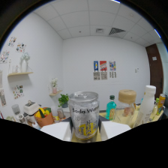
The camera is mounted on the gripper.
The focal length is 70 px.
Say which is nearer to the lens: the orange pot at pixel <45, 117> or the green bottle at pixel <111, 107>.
It looks like the green bottle is nearer.
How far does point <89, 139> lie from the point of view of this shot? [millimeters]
Roughly 92 millimeters.
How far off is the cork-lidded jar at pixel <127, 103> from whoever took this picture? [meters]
0.095 meters, roughly.
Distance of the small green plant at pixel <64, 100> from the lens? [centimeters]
It's 127.9 centimeters away.
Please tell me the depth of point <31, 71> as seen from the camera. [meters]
0.699 meters or so.
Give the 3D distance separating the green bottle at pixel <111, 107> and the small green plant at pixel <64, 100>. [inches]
Somewhere around 47.5 inches.
